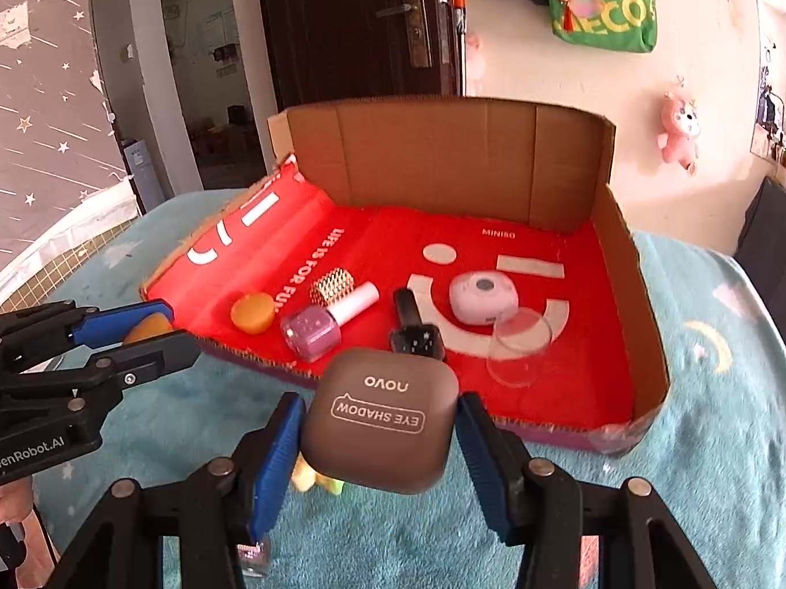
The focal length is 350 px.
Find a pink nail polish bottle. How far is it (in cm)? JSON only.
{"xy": [309, 332], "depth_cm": 23.8}
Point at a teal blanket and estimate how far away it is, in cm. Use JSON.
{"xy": [373, 573], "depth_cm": 13.8}
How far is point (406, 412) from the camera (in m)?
0.107
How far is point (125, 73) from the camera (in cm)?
146.5
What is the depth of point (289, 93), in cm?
112.9
